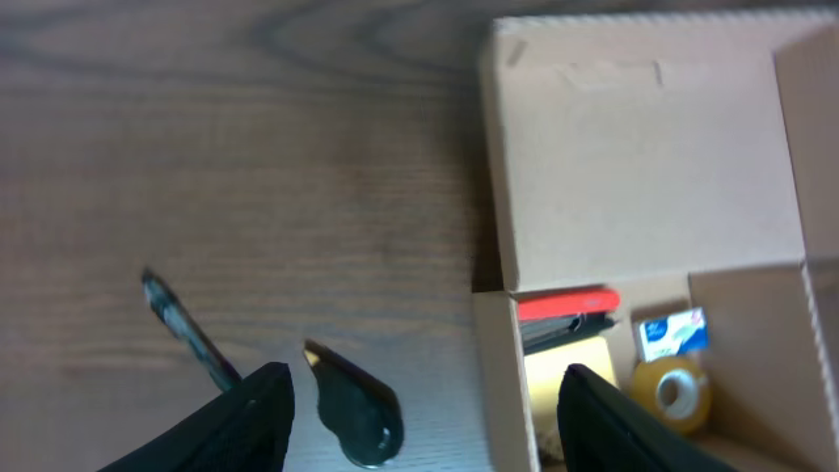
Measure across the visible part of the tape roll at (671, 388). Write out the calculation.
Real span ≈ 6.1 cm
Opposite edges: (641, 363), (707, 415)
Apparent span = sqrt((707 - 641)^2 + (415 - 363)^2) = 84 px
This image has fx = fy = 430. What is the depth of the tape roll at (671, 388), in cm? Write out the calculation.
Depth = focal length * real span / apparent span = 430 * 6.1 / 84 = 31.2 cm
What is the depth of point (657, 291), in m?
0.35
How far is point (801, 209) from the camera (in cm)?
25.8
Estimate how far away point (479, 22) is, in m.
0.36
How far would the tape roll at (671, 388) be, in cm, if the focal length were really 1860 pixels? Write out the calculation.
Depth = focal length * real span / apparent span = 1860 * 6.1 / 84 = 135.1 cm
